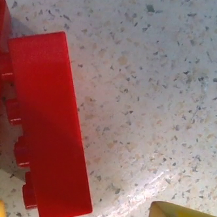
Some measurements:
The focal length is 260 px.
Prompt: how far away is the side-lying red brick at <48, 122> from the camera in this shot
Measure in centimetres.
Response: Around 8.3 centimetres.

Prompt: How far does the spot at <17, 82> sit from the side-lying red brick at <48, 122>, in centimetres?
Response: ~1.6 centimetres

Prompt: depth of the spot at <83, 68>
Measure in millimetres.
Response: 116 millimetres from the camera.

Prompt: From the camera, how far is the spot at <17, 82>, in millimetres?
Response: Somewhere near 79 millimetres.

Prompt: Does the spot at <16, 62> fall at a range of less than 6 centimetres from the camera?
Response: no

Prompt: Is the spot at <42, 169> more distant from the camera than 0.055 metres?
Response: yes

